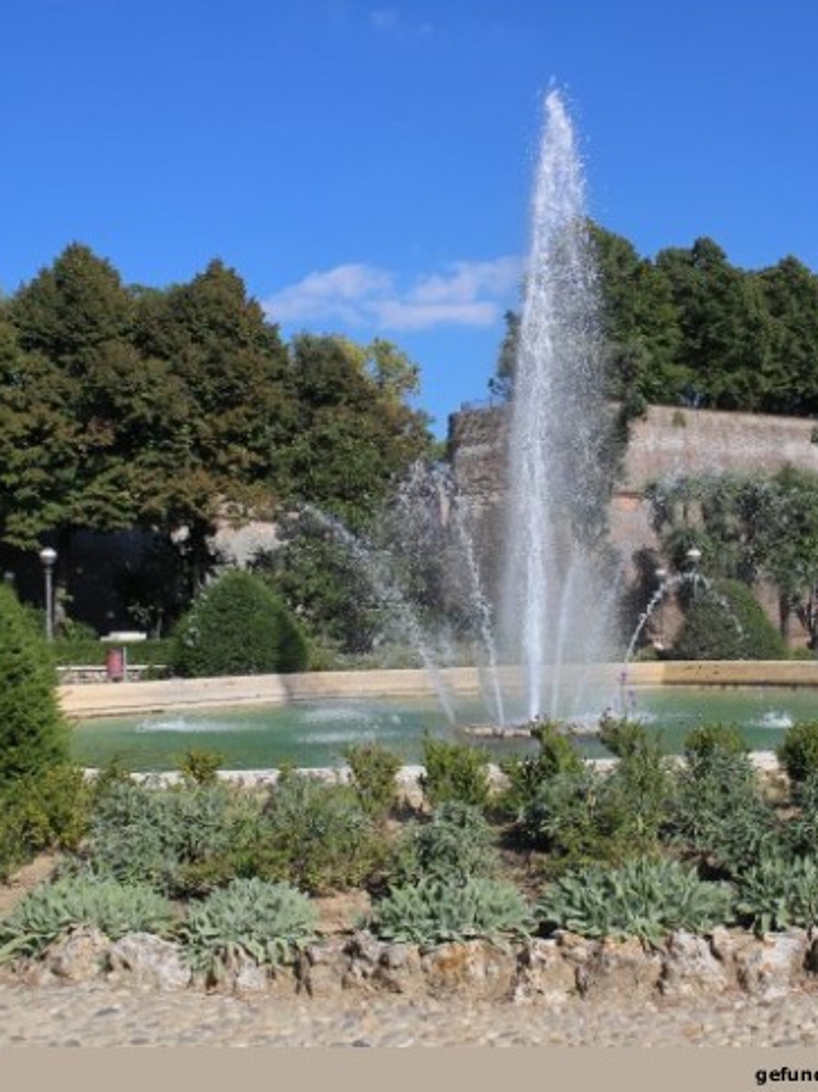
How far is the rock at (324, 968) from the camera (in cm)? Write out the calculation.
Edges: (324, 938), (324, 997)
Physical size ≈ 20.5 cm
Size in pixels = 997 - 938 = 59 px
Focal length ≈ 1330 px
Depth = focal length * physical size / size in pixels = 1330 * 20.5 / 59 = 462.1 cm
